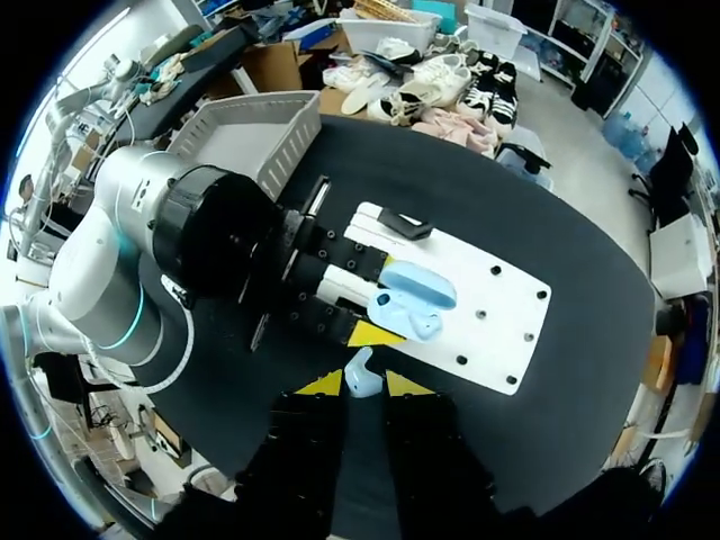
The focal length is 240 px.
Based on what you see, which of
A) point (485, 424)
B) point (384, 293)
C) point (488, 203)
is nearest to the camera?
point (384, 293)

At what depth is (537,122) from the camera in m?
1.141

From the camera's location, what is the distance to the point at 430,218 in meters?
0.308

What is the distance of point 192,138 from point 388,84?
0.643 metres

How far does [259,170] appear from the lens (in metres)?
0.261

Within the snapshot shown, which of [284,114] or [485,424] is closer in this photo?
[485,424]

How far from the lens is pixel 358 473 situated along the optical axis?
0.259 metres

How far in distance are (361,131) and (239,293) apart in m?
0.349

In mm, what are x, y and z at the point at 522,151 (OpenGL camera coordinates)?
(831, 694, -909)

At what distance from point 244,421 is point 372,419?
0.661 ft

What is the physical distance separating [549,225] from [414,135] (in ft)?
0.872

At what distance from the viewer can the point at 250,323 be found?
149 millimetres

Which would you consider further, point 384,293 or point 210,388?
point 210,388

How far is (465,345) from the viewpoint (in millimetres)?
266

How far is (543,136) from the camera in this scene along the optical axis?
1.114 metres

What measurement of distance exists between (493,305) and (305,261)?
0.835 ft

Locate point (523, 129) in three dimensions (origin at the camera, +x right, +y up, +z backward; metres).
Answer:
(1.085, 1.046, -1.102)

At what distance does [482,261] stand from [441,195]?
11.1cm

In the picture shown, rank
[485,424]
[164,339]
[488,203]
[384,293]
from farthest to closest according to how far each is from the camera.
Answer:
[164,339] > [488,203] > [485,424] > [384,293]

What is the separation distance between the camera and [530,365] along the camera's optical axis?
0.255 metres

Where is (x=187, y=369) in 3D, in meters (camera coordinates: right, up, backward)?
(-0.317, -0.155, -0.315)

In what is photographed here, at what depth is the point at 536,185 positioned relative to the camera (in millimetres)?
298

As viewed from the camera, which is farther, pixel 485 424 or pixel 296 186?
pixel 296 186
